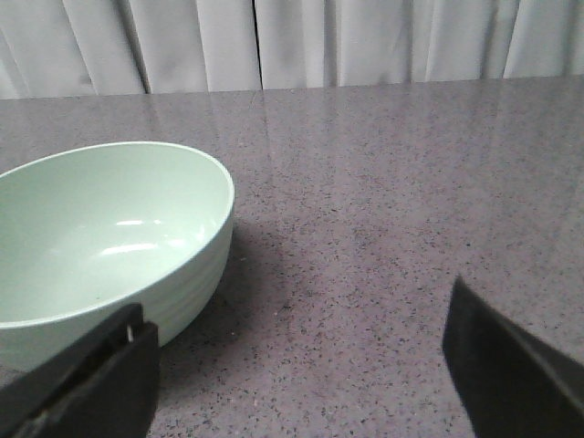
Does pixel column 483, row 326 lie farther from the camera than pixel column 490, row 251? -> no
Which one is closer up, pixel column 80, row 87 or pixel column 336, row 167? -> pixel column 336, row 167
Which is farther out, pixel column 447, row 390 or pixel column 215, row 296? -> pixel column 215, row 296
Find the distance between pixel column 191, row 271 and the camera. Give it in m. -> 0.251
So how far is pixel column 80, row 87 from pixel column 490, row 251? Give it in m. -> 0.691
